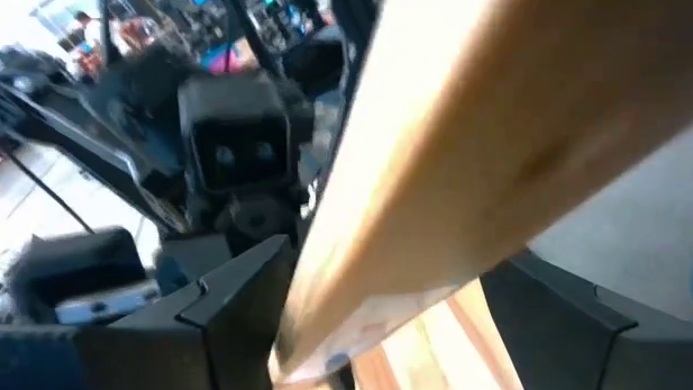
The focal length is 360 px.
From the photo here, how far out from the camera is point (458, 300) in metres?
0.428

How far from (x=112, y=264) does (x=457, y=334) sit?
35.2 cm

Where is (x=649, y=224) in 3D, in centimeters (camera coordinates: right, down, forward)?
(32.7, 3.1, 37.9)

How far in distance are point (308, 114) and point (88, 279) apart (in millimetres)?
121

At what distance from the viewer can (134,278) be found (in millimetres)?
167

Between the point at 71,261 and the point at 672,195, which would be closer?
the point at 71,261

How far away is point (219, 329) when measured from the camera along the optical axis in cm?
6.1

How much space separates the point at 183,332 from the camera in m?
0.057

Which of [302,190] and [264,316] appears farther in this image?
[302,190]

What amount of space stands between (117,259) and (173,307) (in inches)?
4.72

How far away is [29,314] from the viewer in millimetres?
144

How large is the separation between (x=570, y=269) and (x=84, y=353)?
452mm

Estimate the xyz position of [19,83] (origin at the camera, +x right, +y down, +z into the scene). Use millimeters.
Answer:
(-271, -92, 305)

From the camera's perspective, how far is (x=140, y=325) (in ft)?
0.195

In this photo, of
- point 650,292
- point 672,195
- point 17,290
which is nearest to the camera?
point 17,290

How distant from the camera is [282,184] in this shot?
189 millimetres

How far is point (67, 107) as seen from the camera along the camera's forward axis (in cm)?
30.4

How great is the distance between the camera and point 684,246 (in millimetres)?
349

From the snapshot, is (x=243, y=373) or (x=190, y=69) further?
(x=190, y=69)

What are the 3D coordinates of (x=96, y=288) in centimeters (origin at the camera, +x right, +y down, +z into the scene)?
(-10.9, 4.0, 15.8)

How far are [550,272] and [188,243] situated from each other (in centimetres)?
13.0

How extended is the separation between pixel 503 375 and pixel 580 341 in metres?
0.340

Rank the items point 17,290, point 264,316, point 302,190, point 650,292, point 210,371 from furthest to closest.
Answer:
point 650,292
point 302,190
point 17,290
point 264,316
point 210,371
